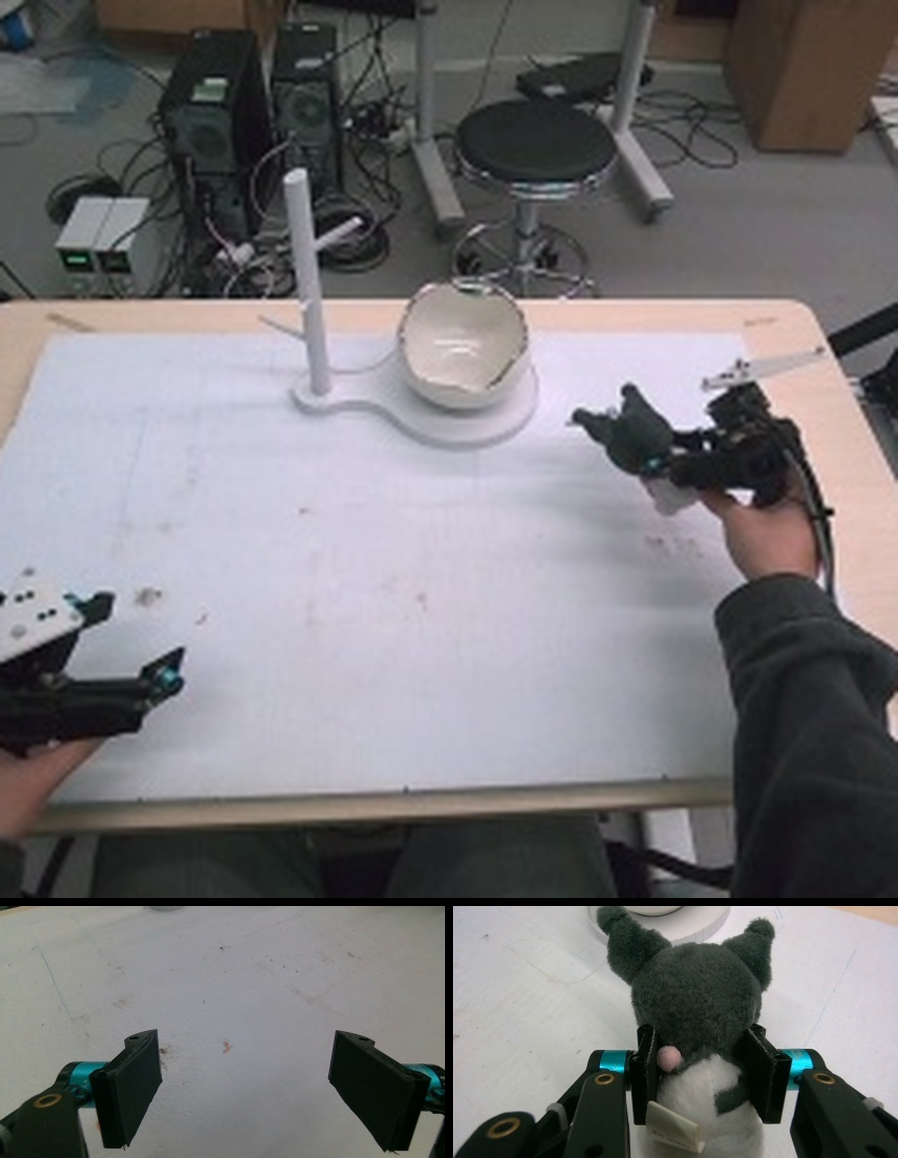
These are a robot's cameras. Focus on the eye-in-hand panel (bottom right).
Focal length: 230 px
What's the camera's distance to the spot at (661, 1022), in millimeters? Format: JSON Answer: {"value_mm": 79}
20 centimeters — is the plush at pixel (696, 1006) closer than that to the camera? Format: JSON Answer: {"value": true}
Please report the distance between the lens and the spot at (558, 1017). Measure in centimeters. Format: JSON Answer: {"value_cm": 20.9}
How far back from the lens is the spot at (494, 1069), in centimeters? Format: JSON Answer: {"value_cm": 18.9}
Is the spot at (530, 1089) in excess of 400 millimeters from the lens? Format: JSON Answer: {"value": false}
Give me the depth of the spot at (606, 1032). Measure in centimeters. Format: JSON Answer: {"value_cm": 19.6}
